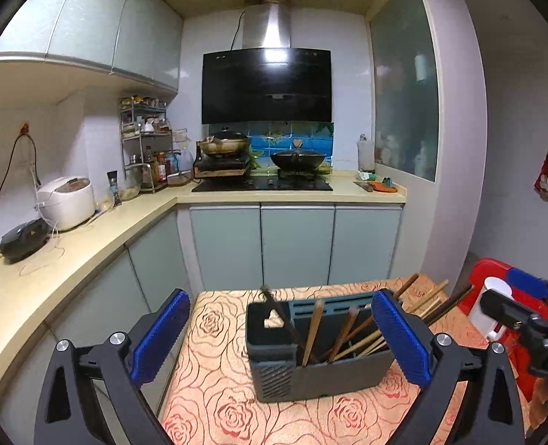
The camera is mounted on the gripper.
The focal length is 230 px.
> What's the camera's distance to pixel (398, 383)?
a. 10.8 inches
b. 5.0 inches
a.
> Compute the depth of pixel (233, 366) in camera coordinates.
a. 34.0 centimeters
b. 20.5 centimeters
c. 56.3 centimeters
a.
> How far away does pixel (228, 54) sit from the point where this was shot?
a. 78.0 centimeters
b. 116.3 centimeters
b.
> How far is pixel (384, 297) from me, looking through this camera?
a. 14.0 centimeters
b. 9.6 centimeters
b.
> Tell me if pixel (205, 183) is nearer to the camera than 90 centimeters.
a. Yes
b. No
b.
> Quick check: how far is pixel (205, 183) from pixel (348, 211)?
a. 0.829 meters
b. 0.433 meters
a.
